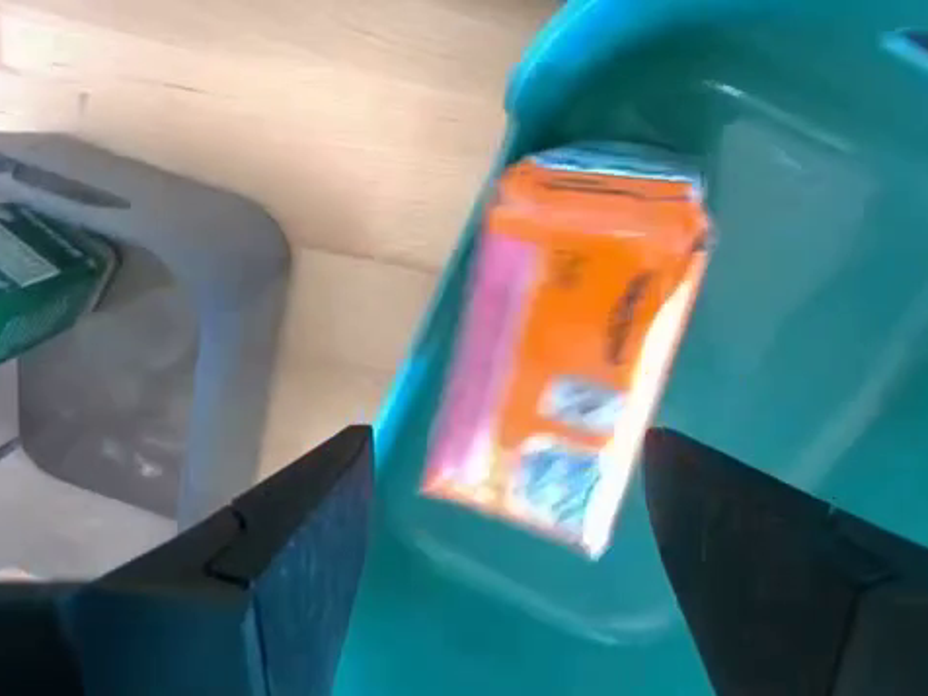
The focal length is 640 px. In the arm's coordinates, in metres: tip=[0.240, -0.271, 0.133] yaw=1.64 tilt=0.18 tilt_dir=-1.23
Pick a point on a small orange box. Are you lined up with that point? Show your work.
Small orange box: at (566, 351)
Spot straight below the gripper: (522, 418)
Error right in the image ~ 0.008 m
Error up in the image ~ 0.013 m
Image right, in the arm's axes = (cos(yaw), sin(yaw)) = (cos(1.64), sin(1.64)) = (-0.069, 0.998)
Image up, in the arm's axes = (-sin(yaw), cos(yaw)) = (-0.998, -0.069)
Move = error right * image right + error up * image up = 0.008 * (-0.069, 0.998) + 0.013 * (-0.998, -0.069) = (-0.014, 0.007) m
Target = tip + move = (0.240, -0.271) + (-0.014, 0.007) = (0.226, -0.264) m
Length of the move = sqrt((-0.014)**2 + 0.007**2) = 0.016 m
Lined up (within 0.02 m)? 0.016 < 0.02, so yes
